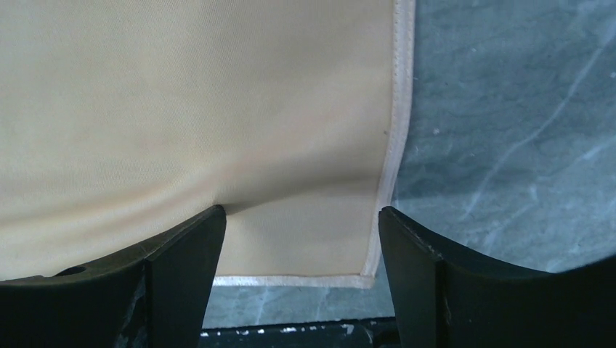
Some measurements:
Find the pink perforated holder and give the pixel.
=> I don't see a pink perforated holder.
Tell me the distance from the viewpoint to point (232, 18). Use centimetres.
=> 12.0 cm
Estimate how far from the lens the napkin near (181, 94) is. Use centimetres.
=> 13.5 cm
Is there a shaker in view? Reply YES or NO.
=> NO
